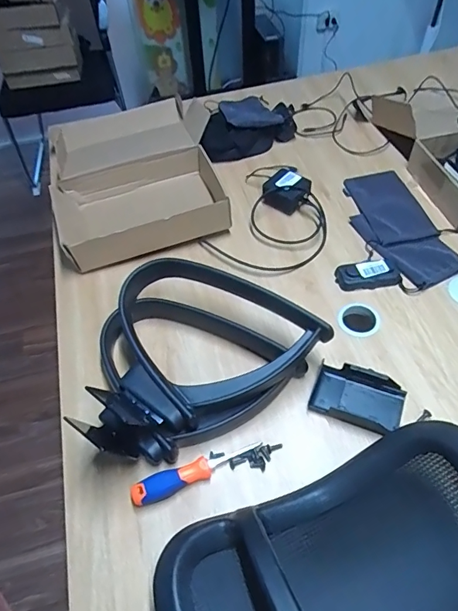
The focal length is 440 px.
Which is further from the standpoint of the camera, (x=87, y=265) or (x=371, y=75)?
(x=371, y=75)

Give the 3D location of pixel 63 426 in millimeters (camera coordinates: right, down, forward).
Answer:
(-245, 179, 636)

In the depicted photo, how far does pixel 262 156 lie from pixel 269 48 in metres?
1.573

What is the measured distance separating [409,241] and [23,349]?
1.479 m

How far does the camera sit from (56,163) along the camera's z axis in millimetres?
1109

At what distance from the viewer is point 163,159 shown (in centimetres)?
96.4

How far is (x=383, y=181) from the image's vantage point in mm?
960

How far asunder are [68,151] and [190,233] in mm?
461

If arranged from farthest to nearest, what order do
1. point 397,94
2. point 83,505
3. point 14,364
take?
point 14,364, point 397,94, point 83,505

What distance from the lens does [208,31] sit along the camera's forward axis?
2.426 metres

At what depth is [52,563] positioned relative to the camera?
48.28 inches

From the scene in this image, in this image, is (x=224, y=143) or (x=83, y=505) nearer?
(x=83, y=505)

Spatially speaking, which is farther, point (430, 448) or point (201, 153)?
point (201, 153)

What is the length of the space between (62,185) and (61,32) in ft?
3.990

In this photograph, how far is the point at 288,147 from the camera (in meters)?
1.067

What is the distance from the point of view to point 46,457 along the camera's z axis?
1.440 meters

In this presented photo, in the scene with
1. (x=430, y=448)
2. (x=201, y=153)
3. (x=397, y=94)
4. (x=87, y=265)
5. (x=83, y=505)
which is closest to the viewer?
(x=430, y=448)

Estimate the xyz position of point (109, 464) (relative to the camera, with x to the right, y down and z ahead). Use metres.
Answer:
(-0.171, 0.228, 0.612)

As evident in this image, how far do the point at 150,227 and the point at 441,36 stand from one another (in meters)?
2.242

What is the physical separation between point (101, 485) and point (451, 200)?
780 mm

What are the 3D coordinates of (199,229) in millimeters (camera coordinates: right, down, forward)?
(-57, -145, 843)

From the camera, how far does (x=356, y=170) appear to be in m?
0.980

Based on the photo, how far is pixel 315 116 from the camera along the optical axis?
3.862 ft
